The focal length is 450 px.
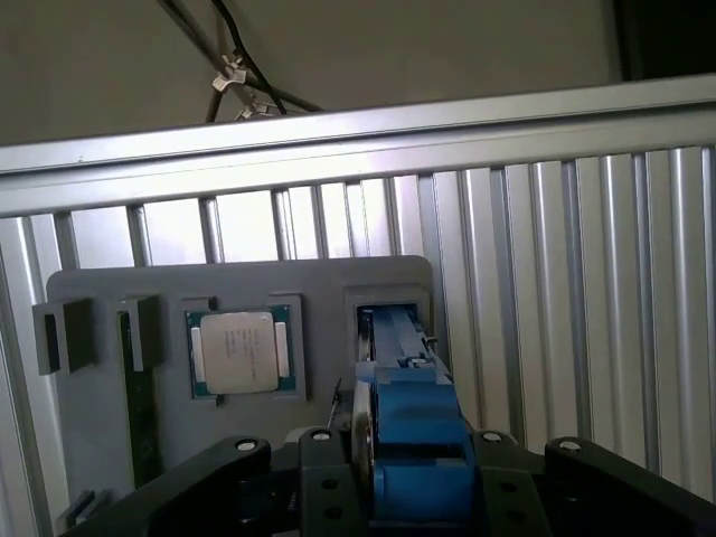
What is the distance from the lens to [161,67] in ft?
3.340

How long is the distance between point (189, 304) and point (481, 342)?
160 millimetres

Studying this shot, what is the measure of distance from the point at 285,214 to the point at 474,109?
0.388ft

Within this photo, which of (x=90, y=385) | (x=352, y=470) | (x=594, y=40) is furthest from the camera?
(x=594, y=40)

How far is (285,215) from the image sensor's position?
243 mm

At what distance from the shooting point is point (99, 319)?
0.231 metres

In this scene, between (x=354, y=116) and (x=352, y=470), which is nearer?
(x=352, y=470)

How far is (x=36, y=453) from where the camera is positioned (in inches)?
9.66

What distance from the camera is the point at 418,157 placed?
0.242m

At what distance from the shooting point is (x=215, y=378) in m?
0.227

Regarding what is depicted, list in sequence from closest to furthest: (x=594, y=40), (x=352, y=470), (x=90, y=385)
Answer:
(x=352, y=470) → (x=90, y=385) → (x=594, y=40)

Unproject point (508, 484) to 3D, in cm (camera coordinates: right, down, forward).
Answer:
(3.1, 4.2, 8.9)

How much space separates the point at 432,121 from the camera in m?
0.240

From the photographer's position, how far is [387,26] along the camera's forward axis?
3.350 ft

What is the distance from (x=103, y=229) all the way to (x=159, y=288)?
4.6cm

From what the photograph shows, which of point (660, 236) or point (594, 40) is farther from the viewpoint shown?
point (594, 40)

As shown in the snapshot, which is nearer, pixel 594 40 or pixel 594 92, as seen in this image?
pixel 594 92

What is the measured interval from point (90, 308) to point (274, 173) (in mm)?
120

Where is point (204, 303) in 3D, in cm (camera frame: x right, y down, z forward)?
(-8.0, 1.5, 23.0)

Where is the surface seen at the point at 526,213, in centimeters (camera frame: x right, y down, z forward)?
(9.4, -3.4, 24.7)

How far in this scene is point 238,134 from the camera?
9.36 inches

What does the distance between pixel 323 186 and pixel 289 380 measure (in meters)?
0.106

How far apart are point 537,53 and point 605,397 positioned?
1.019 meters
